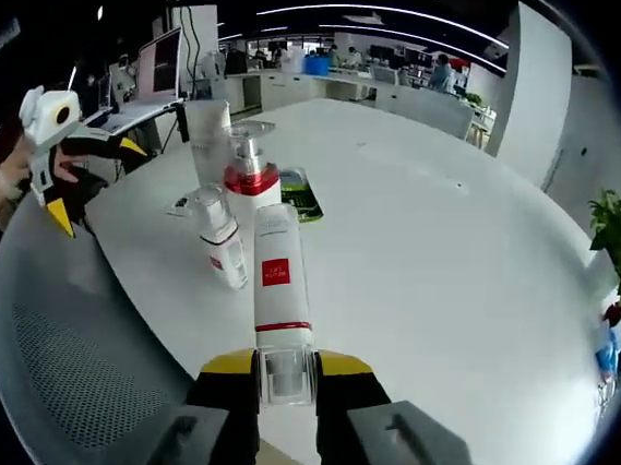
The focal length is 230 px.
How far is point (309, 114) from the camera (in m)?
0.739
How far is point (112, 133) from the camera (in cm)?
38.9
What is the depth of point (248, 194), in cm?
16.8
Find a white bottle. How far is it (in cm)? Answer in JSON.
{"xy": [283, 321], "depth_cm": 10.7}
